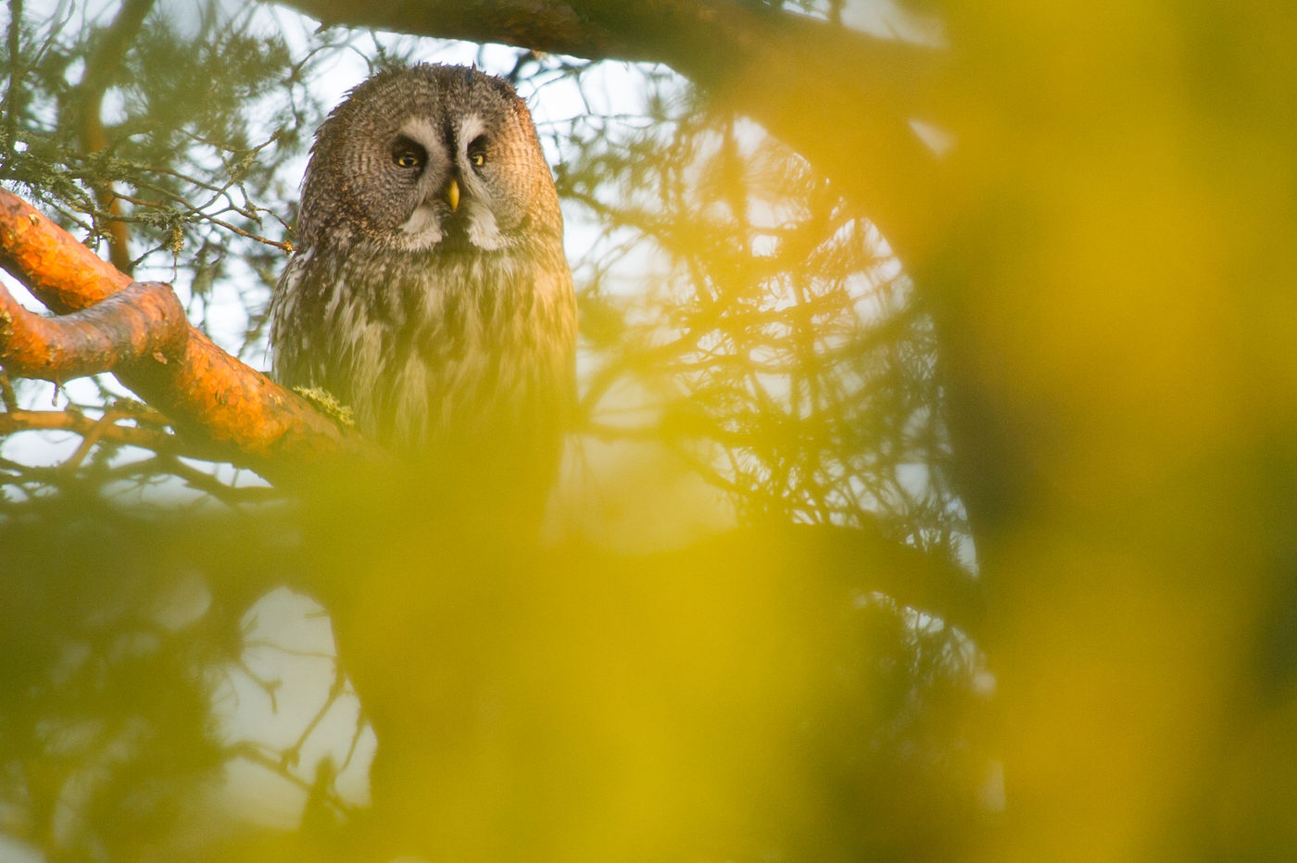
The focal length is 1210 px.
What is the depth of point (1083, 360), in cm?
44.9
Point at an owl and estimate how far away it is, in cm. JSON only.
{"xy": [434, 275], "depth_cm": 97.5}
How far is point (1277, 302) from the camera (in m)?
0.460
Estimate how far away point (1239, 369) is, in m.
0.450
